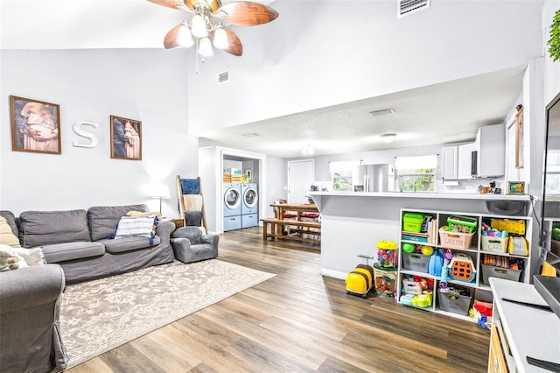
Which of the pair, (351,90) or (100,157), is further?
(100,157)

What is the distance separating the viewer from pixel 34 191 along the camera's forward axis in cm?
310

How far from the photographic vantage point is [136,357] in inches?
64.4

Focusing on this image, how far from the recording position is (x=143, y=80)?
419 cm

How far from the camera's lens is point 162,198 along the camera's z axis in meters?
4.26

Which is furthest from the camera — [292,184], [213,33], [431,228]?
[292,184]

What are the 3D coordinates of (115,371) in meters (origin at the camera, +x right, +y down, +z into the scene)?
(-1.05, 1.17, 1.51)

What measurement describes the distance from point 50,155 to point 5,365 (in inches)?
111

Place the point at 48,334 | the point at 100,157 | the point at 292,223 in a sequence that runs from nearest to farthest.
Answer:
the point at 48,334 → the point at 100,157 → the point at 292,223

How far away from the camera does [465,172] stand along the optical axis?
4.54 m

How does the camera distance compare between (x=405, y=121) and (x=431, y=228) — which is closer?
(x=431, y=228)

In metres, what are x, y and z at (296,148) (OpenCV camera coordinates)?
(0.44, -1.04, 6.48)

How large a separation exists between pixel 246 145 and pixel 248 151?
89 centimetres

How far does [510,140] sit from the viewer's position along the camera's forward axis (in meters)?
3.07

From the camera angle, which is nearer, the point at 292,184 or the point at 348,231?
the point at 348,231

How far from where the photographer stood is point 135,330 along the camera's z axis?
193 cm

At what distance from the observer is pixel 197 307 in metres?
2.29

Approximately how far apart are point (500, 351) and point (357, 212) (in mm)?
1913

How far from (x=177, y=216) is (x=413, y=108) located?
4433 mm

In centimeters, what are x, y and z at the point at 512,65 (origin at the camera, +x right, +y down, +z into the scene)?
(196, -102, 201)

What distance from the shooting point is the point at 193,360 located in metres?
1.61

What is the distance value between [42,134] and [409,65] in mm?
4559

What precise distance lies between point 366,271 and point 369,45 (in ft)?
8.17
